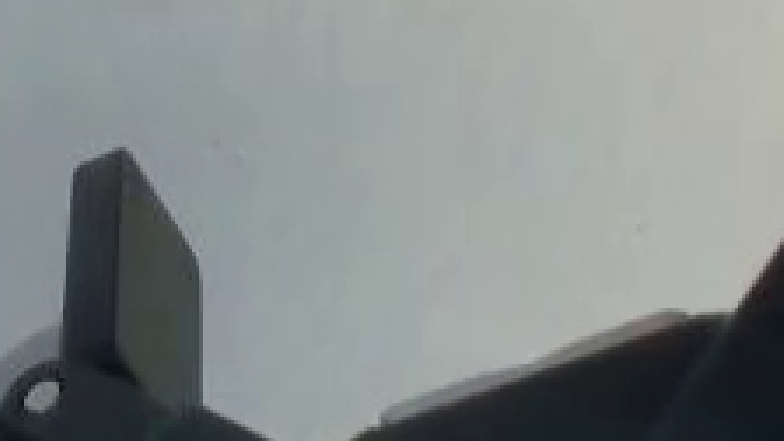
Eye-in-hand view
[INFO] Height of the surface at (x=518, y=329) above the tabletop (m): 0.000
